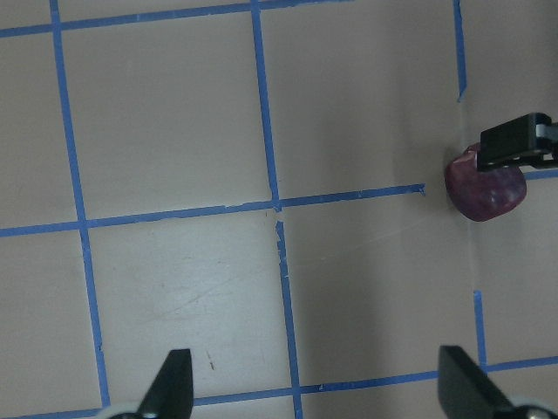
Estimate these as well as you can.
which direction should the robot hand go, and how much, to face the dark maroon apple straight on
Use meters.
Right by 0.206 m and up by 0.042 m

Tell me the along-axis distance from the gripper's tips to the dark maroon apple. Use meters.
~0.290 m

